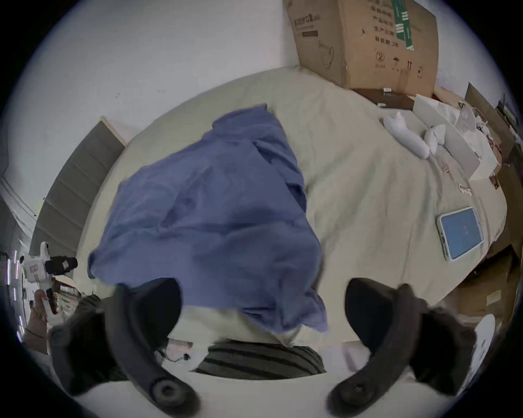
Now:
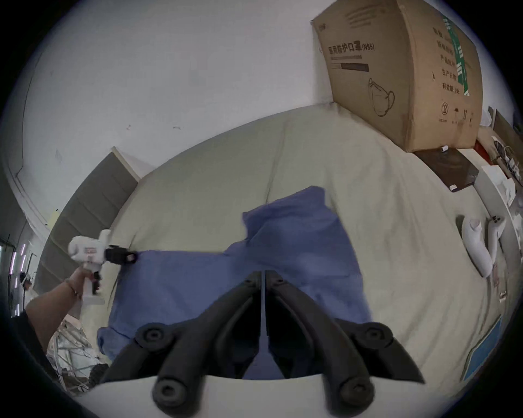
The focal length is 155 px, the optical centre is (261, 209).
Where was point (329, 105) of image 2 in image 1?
[294, 67]
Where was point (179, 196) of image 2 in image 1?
[167, 134]
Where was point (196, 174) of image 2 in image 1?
[180, 119]
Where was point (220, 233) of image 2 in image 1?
[198, 139]
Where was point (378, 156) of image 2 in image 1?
[316, 90]
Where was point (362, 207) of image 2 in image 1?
[292, 111]
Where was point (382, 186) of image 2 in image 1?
[312, 102]
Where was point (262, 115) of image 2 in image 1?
[237, 77]
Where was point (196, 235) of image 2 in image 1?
[180, 145]
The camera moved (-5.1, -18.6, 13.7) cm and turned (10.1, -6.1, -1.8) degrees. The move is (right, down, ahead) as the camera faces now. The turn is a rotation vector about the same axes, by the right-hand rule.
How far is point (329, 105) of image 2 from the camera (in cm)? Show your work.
In image 1: (294, 67)
Lens distortion: too large to triangulate
Depth ≈ 62.4 cm
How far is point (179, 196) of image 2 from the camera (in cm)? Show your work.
In image 1: (167, 134)
Lens distortion: too large to triangulate
Depth ≈ 48.5 cm
